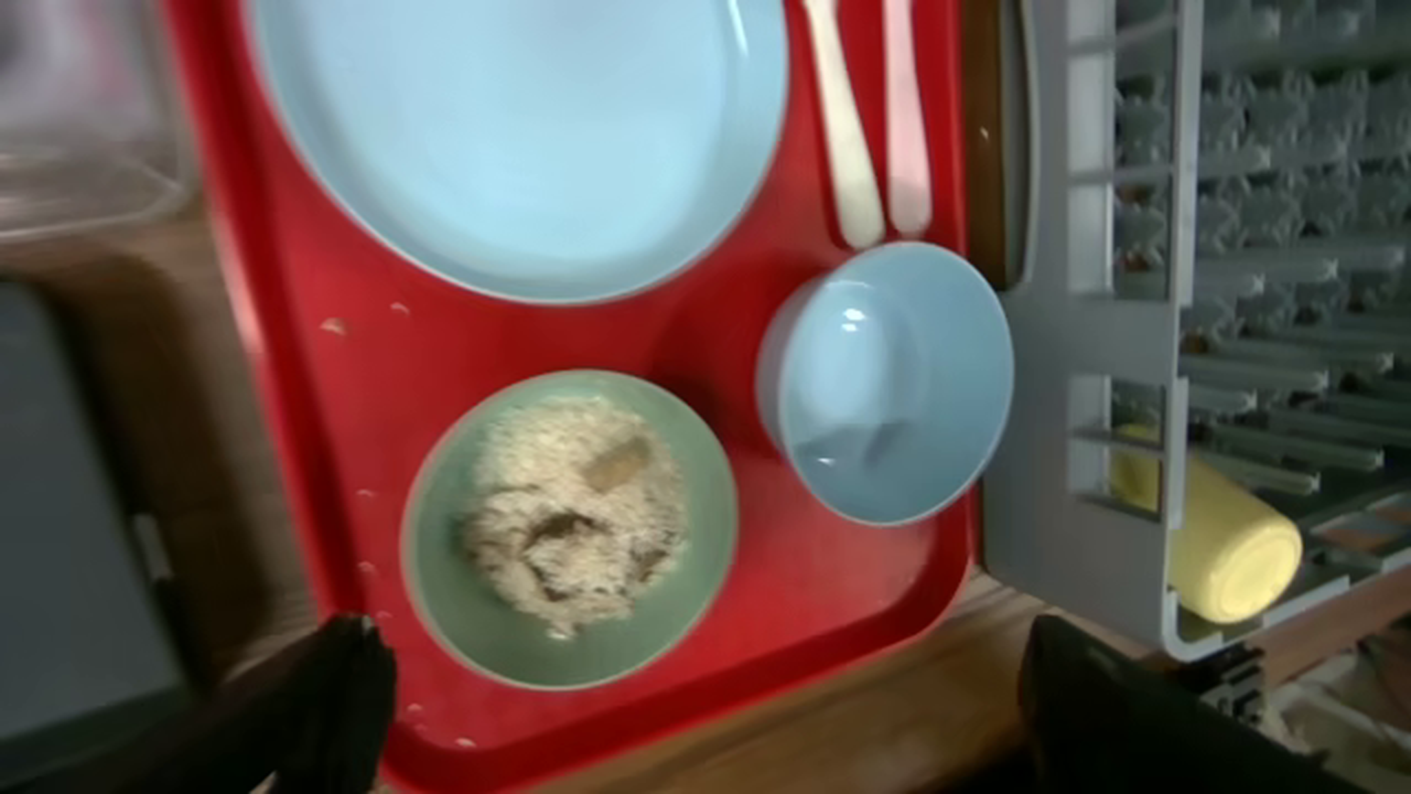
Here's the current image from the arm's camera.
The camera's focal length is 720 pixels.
closer one (the light blue plate at [536, 135], the thin white plastic fork at [849, 162]):
light blue plate
the pale green bowl depth (from camera) (millimetres):
263
the pale green bowl - width (millimetres):
121
